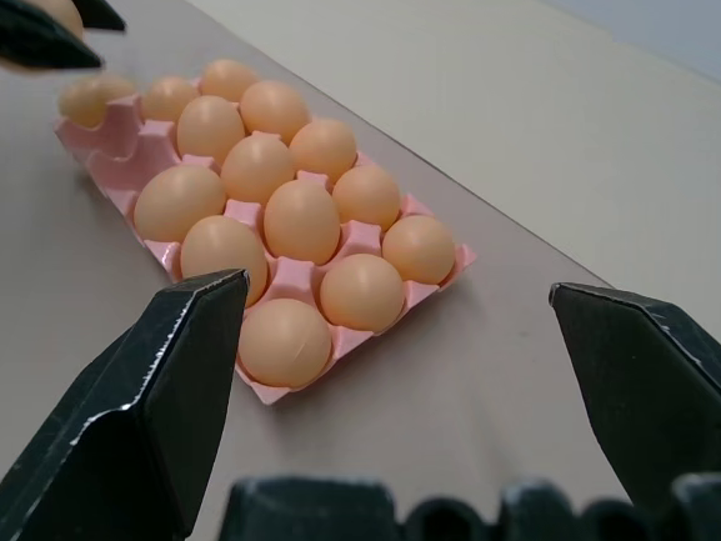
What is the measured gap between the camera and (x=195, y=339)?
0.07 metres

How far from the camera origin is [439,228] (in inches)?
9.96

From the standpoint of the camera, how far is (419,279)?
0.25 m

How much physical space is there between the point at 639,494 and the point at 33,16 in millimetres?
268

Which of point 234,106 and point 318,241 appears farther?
point 234,106

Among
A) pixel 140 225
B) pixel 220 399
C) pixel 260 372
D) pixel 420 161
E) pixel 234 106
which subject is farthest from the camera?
pixel 420 161

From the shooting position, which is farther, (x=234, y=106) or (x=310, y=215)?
(x=234, y=106)

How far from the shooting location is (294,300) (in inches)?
8.44

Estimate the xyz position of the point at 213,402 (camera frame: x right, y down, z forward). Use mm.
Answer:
(-23, 21, 79)

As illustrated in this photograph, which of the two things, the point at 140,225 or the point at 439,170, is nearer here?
the point at 140,225

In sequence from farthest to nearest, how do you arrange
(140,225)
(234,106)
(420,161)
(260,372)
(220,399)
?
(420,161) → (234,106) → (140,225) → (260,372) → (220,399)

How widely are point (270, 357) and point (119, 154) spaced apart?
182 mm

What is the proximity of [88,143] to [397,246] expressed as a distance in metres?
0.20

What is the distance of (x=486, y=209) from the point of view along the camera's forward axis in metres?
0.34

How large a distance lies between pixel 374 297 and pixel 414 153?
18.4 centimetres

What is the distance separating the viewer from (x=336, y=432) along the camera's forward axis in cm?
21.8

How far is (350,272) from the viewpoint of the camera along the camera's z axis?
0.750 feet

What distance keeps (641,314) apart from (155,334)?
6.9 centimetres

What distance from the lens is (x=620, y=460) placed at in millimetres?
78

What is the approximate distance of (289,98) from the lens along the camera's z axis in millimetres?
312

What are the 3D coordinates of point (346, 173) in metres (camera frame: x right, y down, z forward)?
(-0.008, -0.055, 0.277)

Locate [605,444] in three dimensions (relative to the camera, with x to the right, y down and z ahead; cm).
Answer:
(4.1, 2.9, 8.3)

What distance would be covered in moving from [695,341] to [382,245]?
0.20 metres
